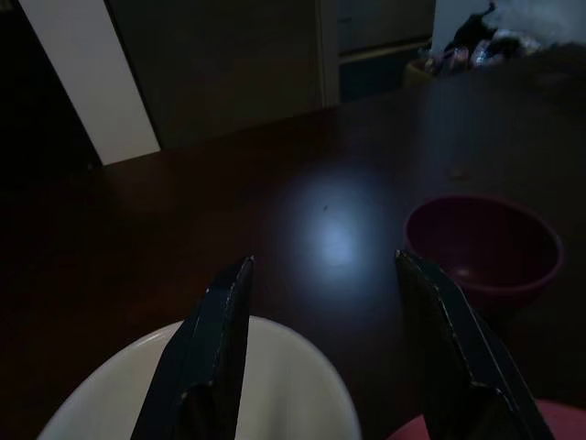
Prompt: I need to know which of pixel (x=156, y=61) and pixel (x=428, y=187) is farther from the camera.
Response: Pixel (x=156, y=61)

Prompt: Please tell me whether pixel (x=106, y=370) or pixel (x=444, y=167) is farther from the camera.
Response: Pixel (x=444, y=167)

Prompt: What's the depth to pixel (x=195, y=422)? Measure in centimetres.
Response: Roughly 6.5 centimeters

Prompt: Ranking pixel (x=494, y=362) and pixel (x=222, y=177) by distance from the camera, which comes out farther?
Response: Pixel (x=222, y=177)

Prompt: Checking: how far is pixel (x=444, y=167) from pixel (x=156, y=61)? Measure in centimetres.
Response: Roughly 63.4 centimeters

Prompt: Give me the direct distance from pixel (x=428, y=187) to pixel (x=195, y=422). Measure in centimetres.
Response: Roughly 36.8 centimeters

